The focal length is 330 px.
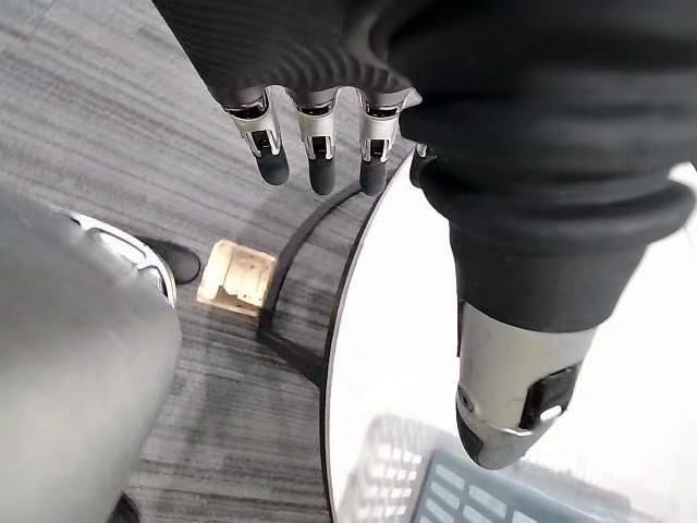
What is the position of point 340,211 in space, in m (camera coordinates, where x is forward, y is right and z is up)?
(0.661, -0.035, 0.120)

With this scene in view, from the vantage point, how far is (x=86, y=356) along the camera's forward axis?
0.136m

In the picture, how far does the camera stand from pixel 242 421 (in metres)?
0.567

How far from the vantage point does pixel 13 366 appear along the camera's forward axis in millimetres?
106

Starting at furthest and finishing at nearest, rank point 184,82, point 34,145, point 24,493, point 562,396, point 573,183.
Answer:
point 184,82 > point 34,145 > point 24,493 > point 562,396 > point 573,183

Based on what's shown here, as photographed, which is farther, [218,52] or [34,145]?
[34,145]

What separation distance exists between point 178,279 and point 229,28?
0.544 m

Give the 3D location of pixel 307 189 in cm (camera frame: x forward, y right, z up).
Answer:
(63.9, -9.7, 16.0)

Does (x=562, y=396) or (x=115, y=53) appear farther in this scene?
(x=115, y=53)

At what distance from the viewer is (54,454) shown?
11.2 centimetres

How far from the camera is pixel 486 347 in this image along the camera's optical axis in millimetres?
77

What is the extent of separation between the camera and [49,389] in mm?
114

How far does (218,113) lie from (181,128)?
0.068 m

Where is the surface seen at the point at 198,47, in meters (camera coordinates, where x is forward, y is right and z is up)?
(0.082, -0.040, 0.056)

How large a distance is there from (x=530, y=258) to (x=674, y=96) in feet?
0.093

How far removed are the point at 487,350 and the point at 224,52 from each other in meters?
0.096

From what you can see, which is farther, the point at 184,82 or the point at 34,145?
the point at 184,82

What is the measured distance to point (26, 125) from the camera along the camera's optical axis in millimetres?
484

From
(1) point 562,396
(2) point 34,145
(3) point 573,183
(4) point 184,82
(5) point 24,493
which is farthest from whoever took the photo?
(4) point 184,82

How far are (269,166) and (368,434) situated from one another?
0.201 metres

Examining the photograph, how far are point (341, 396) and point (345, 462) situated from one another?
4.7 centimetres

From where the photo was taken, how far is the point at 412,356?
0.269 meters

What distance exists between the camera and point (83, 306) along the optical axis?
15.3cm
